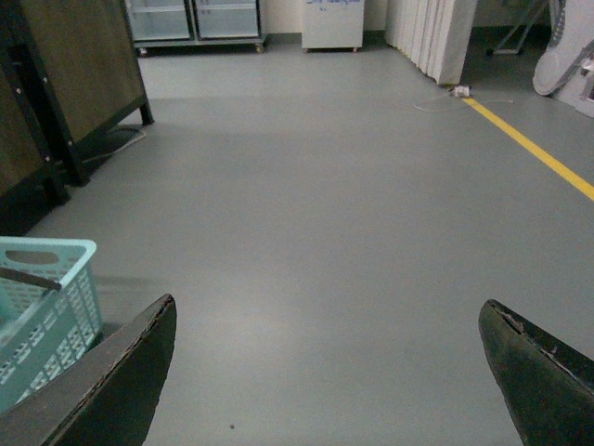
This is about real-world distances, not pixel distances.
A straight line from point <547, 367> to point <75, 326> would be 75cm long.
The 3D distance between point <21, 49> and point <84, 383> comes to 132cm.
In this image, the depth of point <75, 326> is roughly 66cm.
